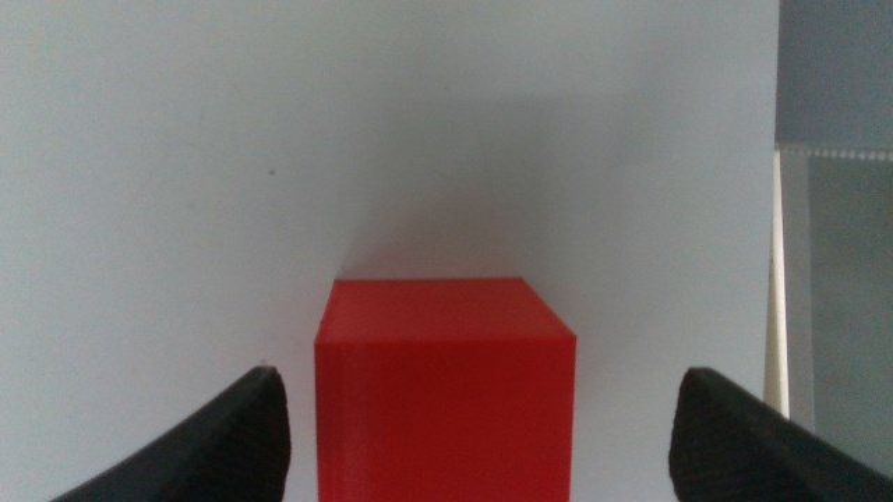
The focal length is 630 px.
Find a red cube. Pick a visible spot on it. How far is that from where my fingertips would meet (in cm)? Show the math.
Where the fingertips would meet: pixel (481, 417), depth ≈ 11.9 cm
Red cube: pixel (444, 384), depth ≈ 12.1 cm
Forward = object depth - fingertip depth = 12.1 - 11.9 = 0.2 cm
Right of the fingertips ≈ -0.7 cm
Down from the fingertips ≈ -0.6 cm
Straight-line distance = sqrt(forward^2 + right^2 + down^2) = sqrt(0.2^2 + (-0.7)^2 + (-0.6)^2) = 0.9 cm
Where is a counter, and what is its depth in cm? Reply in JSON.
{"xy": [180, 166], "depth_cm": 15.5}
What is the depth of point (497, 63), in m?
0.158
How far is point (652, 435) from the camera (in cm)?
18.3
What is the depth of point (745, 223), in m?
0.174
